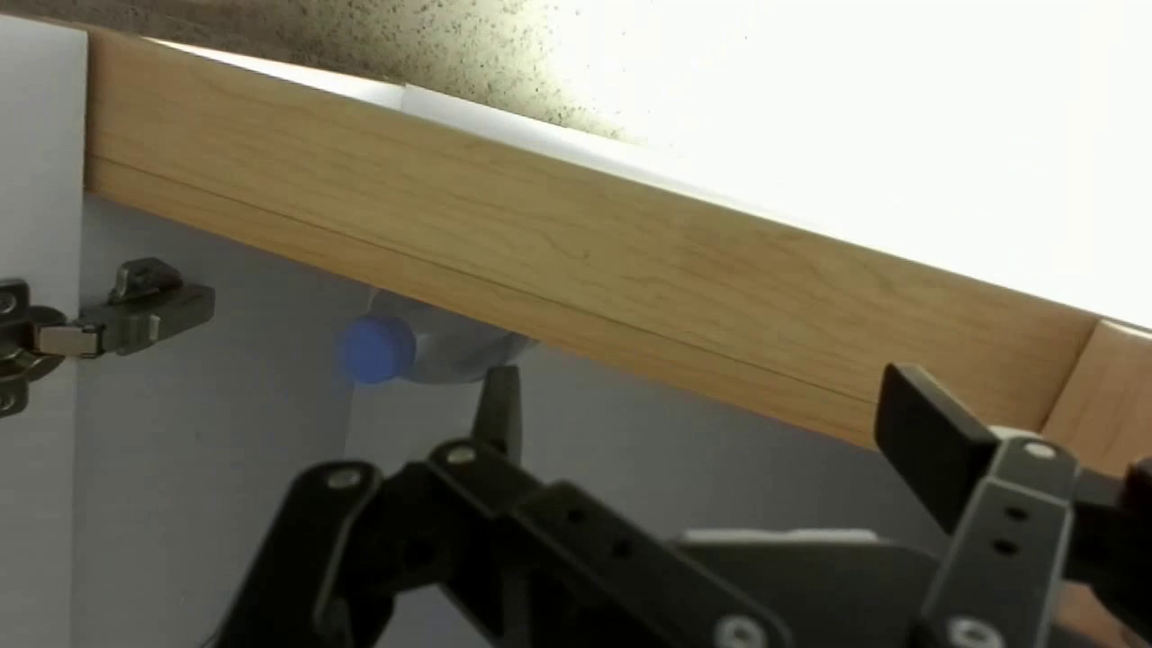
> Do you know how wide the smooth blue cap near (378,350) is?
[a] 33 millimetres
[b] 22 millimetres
a
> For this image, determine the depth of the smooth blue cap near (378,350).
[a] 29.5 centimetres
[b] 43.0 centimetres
a
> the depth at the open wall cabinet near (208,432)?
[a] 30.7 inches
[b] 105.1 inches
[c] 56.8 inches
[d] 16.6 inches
d
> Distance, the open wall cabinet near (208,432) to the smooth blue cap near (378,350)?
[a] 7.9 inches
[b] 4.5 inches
a
